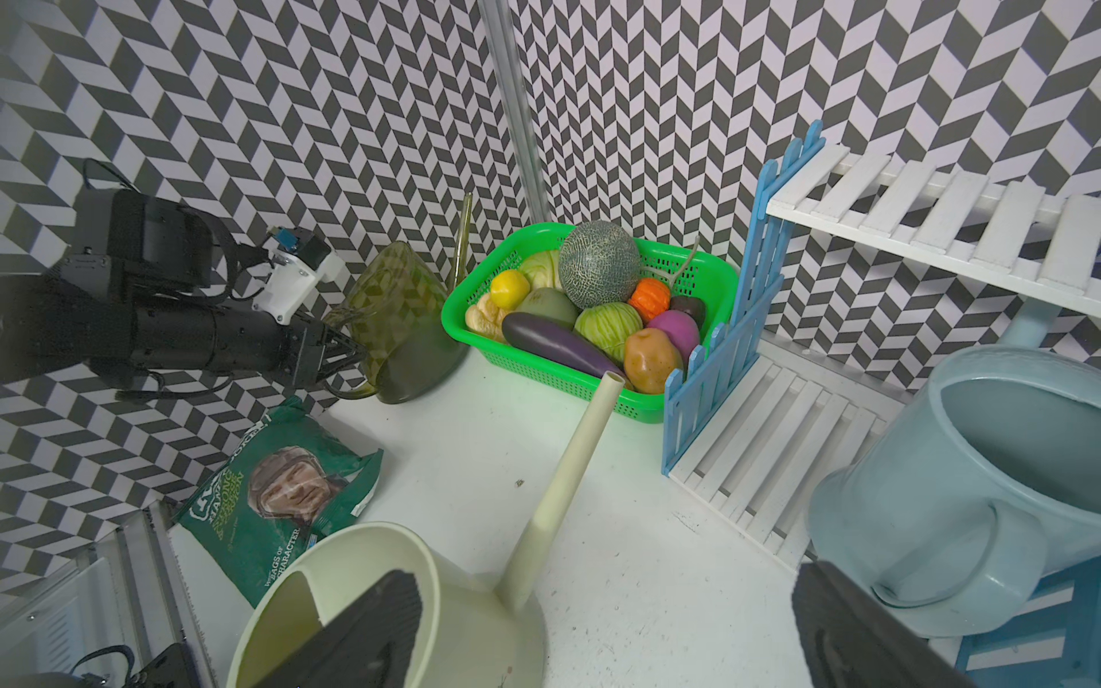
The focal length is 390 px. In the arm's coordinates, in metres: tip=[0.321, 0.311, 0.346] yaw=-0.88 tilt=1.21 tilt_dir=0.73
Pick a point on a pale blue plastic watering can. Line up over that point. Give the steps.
Pale blue plastic watering can: pixel (965, 507)
Going straight down, the gripper lands at: (609, 687)
Gap right in the picture ≈ 0.204 m
Gap up in the picture ≈ 0.061 m
Picture right, in the arm's axes = (cos(yaw), sin(yaw)) = (cos(-0.88), sin(-0.88)) = (0.637, -0.771)
Picture up, in the arm's axes = (-sin(yaw), cos(yaw)) = (0.771, 0.637)
Move = gap right × picture right + gap up × picture up = 0.204 × (0.637, -0.771) + 0.061 × (0.771, 0.637) = (0.177, -0.118) m
Target = tip + move = (0.321, 0.311) + (0.177, -0.118) = (0.498, 0.193) m
Distance to move = √(0.177² + (-0.118)²) = 0.213 m
Already lined up (within 0.02 m)? 0.213 ≥ 0.02, so no
